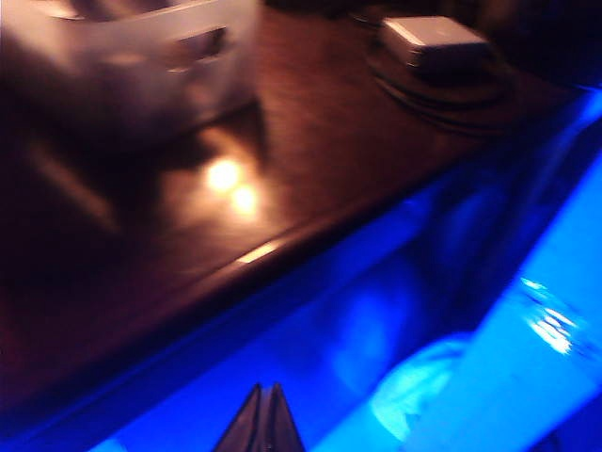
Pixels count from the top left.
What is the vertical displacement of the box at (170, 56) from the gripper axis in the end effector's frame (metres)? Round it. Up 0.03 metres
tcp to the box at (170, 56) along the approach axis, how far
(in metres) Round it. 0.23 metres
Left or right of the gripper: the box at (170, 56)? Left
